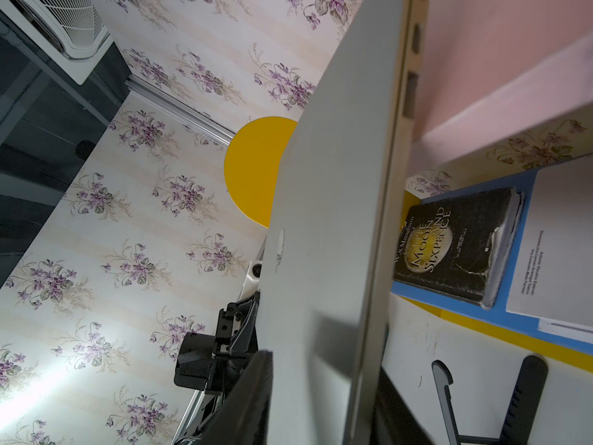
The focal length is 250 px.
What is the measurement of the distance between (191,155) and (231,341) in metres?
0.619

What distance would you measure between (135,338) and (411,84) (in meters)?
0.881

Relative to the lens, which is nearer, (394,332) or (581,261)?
(581,261)

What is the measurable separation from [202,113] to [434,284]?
2.468 feet

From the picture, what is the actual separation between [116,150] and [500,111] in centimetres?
91.2

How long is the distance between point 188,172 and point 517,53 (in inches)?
33.02

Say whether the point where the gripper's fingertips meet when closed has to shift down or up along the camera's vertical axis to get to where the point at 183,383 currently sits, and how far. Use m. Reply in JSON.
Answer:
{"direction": "down", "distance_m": 0.182}

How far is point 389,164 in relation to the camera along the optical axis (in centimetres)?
6.4

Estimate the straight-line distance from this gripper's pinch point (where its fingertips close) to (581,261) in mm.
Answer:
254

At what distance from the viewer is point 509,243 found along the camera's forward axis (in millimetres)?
299

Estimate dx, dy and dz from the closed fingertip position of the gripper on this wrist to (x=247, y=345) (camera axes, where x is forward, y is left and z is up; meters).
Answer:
(0.230, 0.067, -0.097)

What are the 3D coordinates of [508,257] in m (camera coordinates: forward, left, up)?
(0.296, -0.264, -0.041)

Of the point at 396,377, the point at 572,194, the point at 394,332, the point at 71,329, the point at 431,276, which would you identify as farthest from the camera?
the point at 71,329

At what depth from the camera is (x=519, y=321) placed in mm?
257

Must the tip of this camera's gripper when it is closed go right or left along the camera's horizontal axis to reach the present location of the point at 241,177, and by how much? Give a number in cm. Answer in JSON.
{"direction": "left", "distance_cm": 10.4}

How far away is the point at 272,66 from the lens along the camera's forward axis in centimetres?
47.4

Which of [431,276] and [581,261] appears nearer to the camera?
[581,261]

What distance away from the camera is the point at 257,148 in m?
0.473

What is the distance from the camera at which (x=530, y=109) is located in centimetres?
5.0

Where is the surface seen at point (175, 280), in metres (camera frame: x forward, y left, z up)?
(0.757, 0.354, -0.159)

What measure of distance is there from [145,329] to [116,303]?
0.338 ft

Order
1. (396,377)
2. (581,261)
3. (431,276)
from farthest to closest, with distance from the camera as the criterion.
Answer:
(396,377), (431,276), (581,261)

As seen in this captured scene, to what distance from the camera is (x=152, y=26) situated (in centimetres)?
53.0

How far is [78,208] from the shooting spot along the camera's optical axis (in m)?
0.717

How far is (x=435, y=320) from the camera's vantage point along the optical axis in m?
0.537

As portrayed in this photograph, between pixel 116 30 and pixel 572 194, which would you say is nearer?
pixel 572 194

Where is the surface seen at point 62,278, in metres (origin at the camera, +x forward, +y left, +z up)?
(0.696, 0.621, -0.139)
